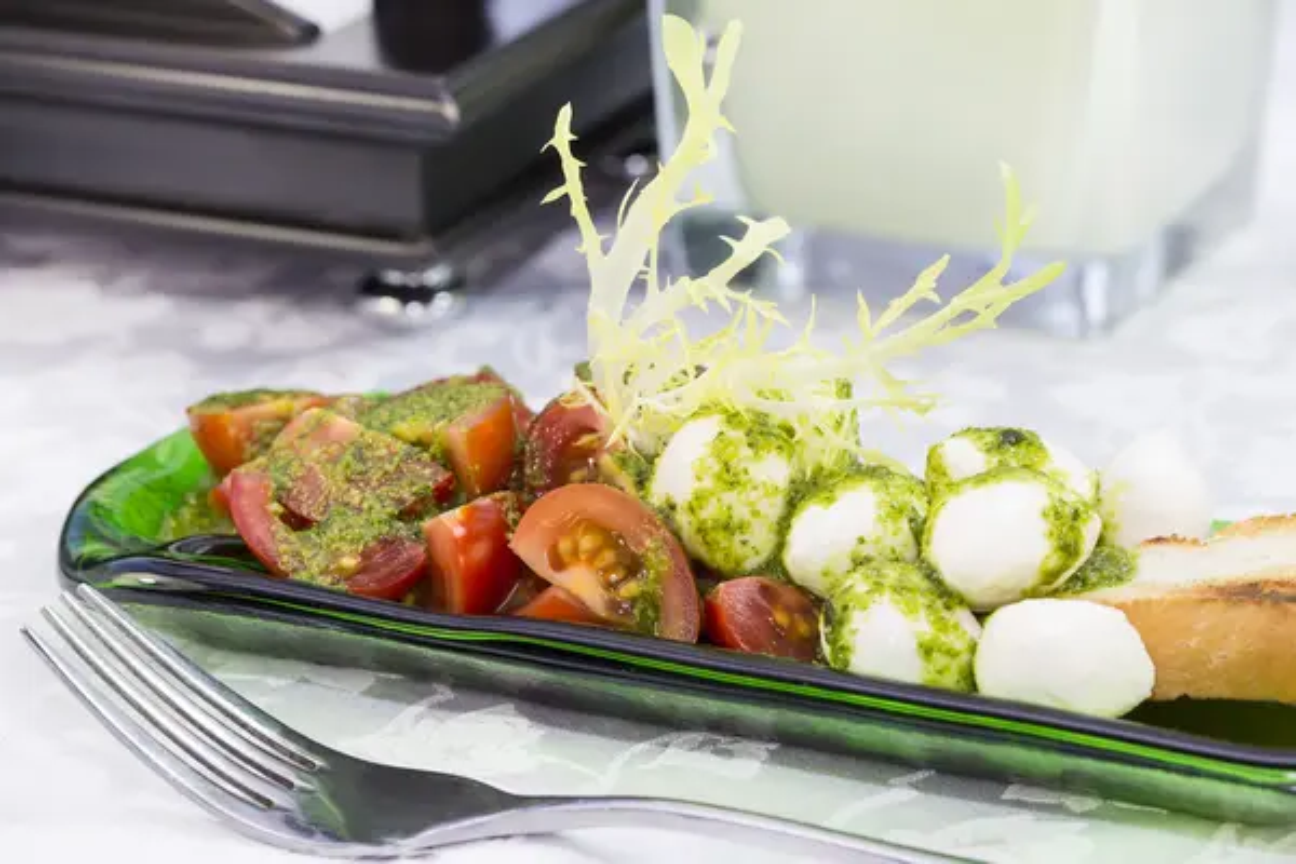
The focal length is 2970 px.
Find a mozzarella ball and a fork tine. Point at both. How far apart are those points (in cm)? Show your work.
Mozzarella ball: pixel (1065, 657), depth ~ 39.8 cm
Fork tine: pixel (147, 741), depth ~ 41.3 cm
Difference across the image ~ 12.6 cm
Depth difference = 41.3 - 39.8 = 1.5 cm
Straight-line distance = sqrt(difference across the image**2 + depth difference**2) = sqrt(12.6**2 + 1.5**2) = 12.7 cm
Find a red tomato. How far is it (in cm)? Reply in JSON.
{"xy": [612, 558], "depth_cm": 42.7}
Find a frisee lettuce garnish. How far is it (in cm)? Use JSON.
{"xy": [739, 348], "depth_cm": 45.4}
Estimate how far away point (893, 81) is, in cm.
58.5
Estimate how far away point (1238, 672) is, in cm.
40.2
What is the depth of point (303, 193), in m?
0.601
